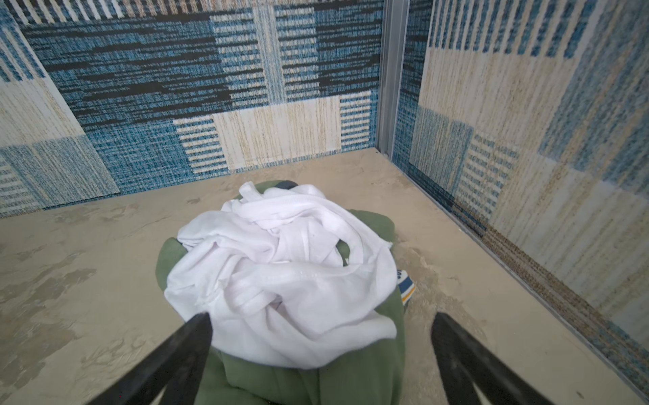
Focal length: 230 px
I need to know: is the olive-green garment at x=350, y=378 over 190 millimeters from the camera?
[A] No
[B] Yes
[A] No
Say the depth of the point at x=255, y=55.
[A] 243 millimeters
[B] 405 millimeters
[B] 405 millimeters
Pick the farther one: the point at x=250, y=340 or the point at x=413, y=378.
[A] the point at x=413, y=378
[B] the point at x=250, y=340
[A] the point at x=413, y=378
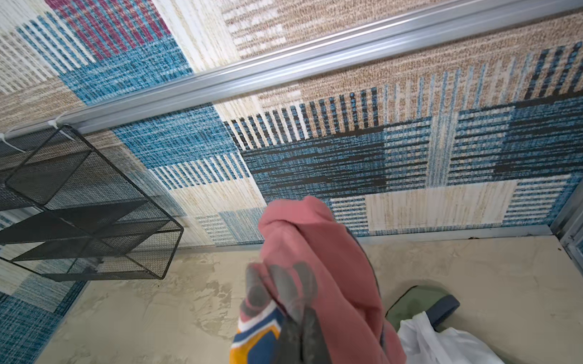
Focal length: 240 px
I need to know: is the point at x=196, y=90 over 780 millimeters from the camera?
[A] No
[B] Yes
[A] No
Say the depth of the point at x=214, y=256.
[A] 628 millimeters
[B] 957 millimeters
[A] 628 millimeters
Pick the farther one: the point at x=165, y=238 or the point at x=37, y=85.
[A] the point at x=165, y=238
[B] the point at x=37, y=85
[A] the point at x=165, y=238
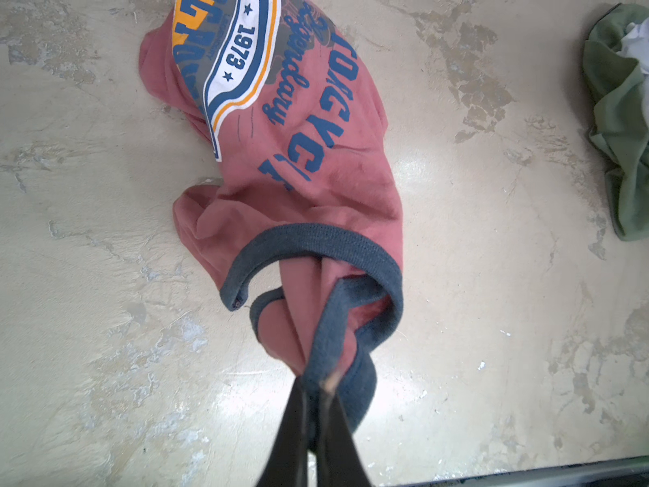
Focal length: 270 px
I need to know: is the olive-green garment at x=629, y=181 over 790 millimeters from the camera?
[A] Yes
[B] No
[B] No
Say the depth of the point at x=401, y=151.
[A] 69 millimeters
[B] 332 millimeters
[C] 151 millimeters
[B] 332 millimeters
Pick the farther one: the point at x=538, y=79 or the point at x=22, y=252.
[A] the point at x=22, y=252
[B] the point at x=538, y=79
[B] the point at x=538, y=79
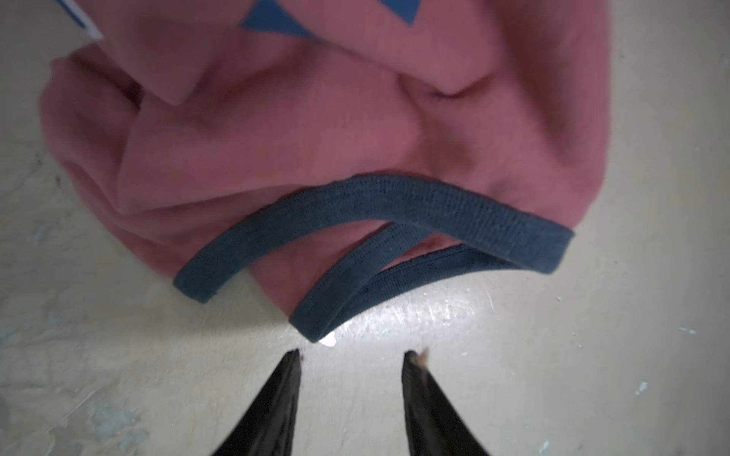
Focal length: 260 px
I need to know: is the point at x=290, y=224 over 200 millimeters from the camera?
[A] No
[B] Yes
[A] No
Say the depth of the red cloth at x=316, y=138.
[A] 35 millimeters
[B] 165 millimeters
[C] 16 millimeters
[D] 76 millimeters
[D] 76 millimeters
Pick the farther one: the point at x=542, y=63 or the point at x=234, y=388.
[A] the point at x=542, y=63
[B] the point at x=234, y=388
[B] the point at x=234, y=388
